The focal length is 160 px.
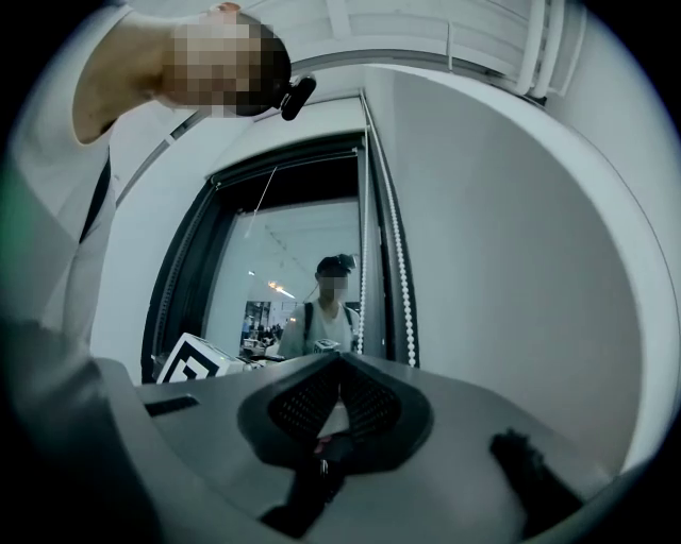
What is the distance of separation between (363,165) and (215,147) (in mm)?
745

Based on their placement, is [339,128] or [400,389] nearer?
[400,389]

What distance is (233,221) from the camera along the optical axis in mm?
665

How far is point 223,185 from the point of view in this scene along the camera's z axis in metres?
0.549

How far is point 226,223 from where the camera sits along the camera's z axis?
62.8 centimetres

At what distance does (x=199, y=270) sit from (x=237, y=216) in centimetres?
32.2

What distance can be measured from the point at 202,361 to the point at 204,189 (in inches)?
30.76

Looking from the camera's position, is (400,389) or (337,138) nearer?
(400,389)

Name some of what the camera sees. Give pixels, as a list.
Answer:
- strand [363,288]

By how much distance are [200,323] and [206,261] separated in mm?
247

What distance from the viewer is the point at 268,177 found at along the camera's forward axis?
1.738ft

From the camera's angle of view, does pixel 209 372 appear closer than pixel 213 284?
Yes

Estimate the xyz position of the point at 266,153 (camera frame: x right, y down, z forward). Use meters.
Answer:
(-0.281, -0.440, 0.486)

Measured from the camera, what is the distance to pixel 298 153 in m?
0.484

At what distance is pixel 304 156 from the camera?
0.487 meters

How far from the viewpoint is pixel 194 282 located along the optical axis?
0.483m

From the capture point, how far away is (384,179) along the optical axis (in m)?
0.336

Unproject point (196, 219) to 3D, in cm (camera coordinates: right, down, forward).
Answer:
(-57.5, -20.6, 48.8)
